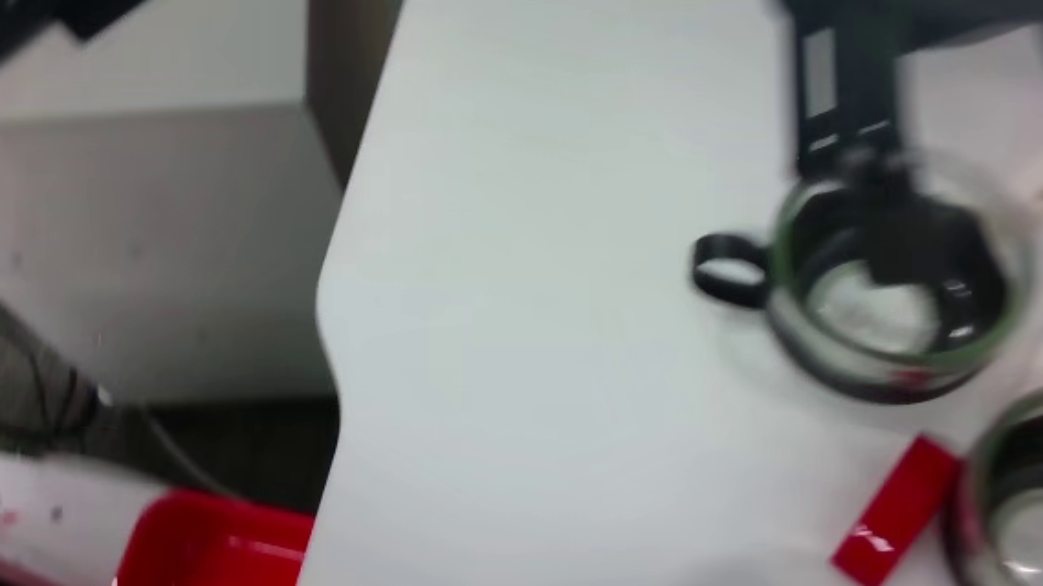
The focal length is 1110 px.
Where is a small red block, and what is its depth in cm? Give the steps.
Position in the image: (915, 489)
Edge pixels: (854, 577), (944, 448)
Apparent size = √((944 - 854)² + (577 - 448)²) = 157 px
Actual size ≈ 4.9 cm
Depth = focal length · actual size / apparent size = 1110 · 4.9 / 157 = 34.6 cm
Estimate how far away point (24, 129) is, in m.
0.72
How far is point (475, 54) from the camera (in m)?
0.45
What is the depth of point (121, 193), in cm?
78.4
